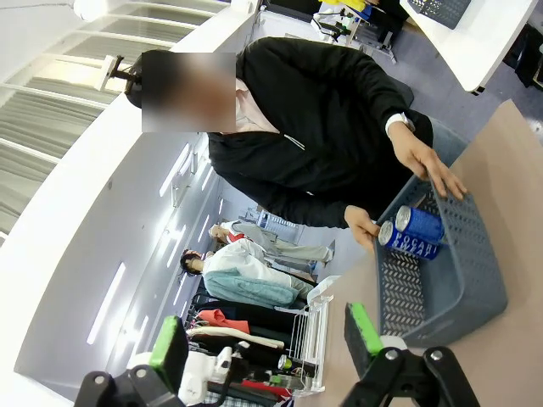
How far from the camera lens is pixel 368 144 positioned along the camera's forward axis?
0.75 meters

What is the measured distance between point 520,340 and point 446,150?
2.060 feet

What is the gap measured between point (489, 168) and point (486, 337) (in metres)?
0.33

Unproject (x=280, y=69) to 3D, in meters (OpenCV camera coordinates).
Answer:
(0.033, -0.348, 0.698)

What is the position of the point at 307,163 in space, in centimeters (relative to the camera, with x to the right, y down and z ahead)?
(10.3, -12.7, 77.5)

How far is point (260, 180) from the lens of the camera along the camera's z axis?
0.86m

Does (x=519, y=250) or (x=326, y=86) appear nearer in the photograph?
(x=519, y=250)

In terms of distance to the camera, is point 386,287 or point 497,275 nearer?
point 497,275

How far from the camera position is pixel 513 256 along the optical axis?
388mm

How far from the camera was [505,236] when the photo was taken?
1.380 feet

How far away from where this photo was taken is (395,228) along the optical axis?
2.028 ft

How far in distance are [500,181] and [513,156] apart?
5.7 cm

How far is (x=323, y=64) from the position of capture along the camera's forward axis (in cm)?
69.0

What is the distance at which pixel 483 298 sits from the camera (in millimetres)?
373

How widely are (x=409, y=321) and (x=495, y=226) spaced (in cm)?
26.1

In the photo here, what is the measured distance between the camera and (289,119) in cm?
73.1
